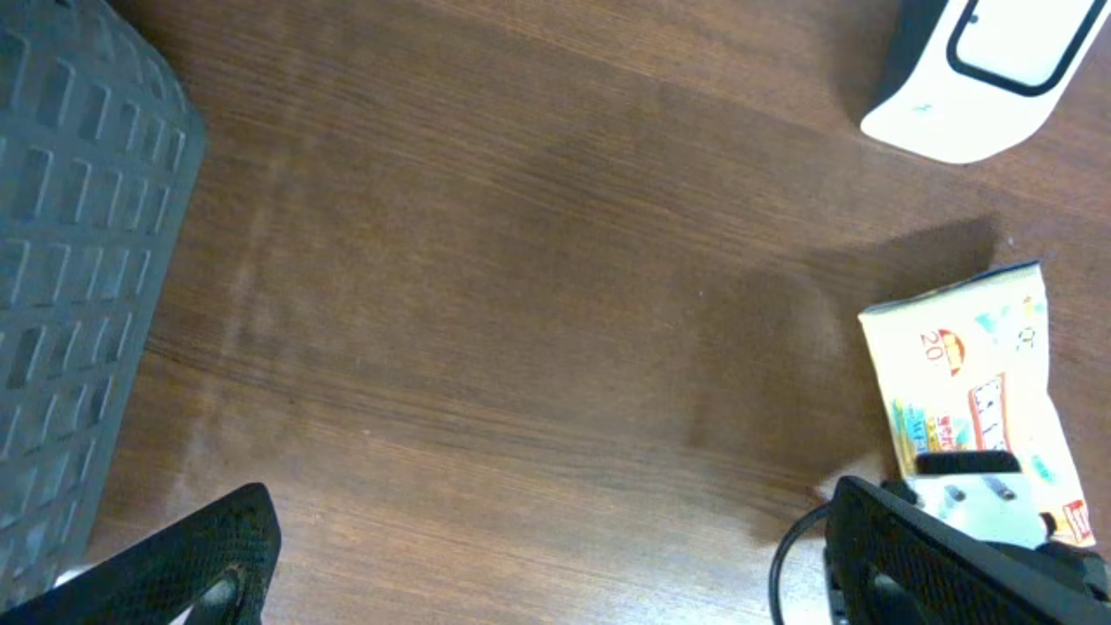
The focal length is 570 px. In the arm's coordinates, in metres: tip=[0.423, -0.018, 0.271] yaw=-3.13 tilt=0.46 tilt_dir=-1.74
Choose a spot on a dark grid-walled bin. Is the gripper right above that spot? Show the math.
Dark grid-walled bin: at (101, 131)
Going straight down, the gripper lands at: (517, 361)
Error right in the picture ≈ -0.184 m
Error up in the picture ≈ 0.109 m
Picture right, in the arm's axes = (cos(yaw), sin(yaw)) = (cos(-3.13), sin(-3.13)) = (-1.000, -0.012)
Picture up, in the arm's axes = (-sin(yaw), cos(yaw)) = (0.012, -1.000)
Move = error right · picture right + error up · picture up = -0.184 · (-1.000, -0.012) + 0.109 · (0.012, -1.000) = (0.185, -0.107) m
Goal = tip + move = (0.423, -0.018) + (0.185, -0.107) = (0.608, -0.125) m
Distance to move = √(0.185² + (-0.107)²) = 0.214 m
Lined up (within 0.02 m)? 0.214 ≥ 0.02, so no
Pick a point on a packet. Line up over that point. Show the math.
Packet: at (959, 339)
Going straight down, the gripper lands at: (517, 361)
Error right in the picture ≈ 0.269 m
Error up in the picture ≈ 0.019 m
Picture right, in the arm's axes = (cos(yaw), sin(yaw)) = (cos(-3.13), sin(-3.13)) = (-1.000, -0.012)
Picture up, in the arm's axes = (-sin(yaw), cos(yaw)) = (0.012, -1.000)
Move = error right · picture right + error up · picture up = 0.269 · (-1.000, -0.012) + 0.019 · (0.012, -1.000) = (-0.269, -0.022) m
Goal = tip + move = (0.423, -0.018) + (-0.269, -0.022) = (0.154, -0.040) m
Distance to move = √((-0.269)² + (-0.022)²) = 0.270 m
Lined up before moving (within 0.02 m)? 0.270 ≥ 0.02, so no
